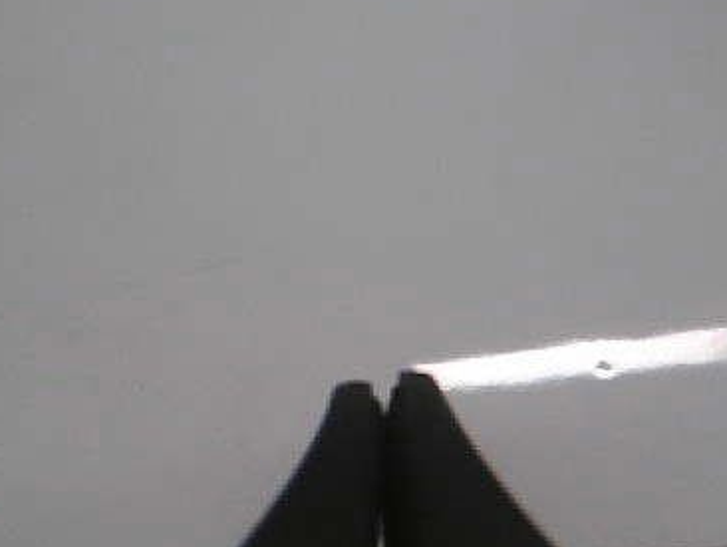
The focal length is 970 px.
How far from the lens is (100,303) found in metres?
0.291

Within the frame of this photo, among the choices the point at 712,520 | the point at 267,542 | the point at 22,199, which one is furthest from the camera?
the point at 22,199

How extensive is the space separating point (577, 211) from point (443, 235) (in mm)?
38

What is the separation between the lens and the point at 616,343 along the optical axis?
0.263m

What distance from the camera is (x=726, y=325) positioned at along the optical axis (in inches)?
10.16

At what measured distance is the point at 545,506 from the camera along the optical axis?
26.3 cm

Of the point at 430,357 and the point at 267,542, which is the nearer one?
the point at 267,542

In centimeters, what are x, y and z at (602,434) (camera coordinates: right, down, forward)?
(6.4, 4.2, 26.2)

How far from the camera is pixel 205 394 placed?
283 mm

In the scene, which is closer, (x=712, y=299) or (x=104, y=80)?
(x=712, y=299)

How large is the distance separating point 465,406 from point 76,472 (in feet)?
0.371

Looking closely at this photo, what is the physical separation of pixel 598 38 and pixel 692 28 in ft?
0.083

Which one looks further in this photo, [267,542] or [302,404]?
[302,404]

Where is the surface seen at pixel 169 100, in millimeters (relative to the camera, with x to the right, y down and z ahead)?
(-58, -52, 292)

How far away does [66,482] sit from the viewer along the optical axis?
288mm

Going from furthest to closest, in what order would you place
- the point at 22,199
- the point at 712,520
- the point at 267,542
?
the point at 22,199 > the point at 712,520 > the point at 267,542

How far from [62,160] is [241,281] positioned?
0.069 metres

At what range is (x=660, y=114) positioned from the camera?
26.4 cm

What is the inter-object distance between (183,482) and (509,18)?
0.160 metres

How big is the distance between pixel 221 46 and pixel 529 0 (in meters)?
0.093

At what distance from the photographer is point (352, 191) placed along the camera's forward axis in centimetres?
27.9

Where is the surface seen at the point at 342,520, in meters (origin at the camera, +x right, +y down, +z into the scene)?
(-0.002, 0.021, 0.084)

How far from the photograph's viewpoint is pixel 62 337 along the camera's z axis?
0.960 feet
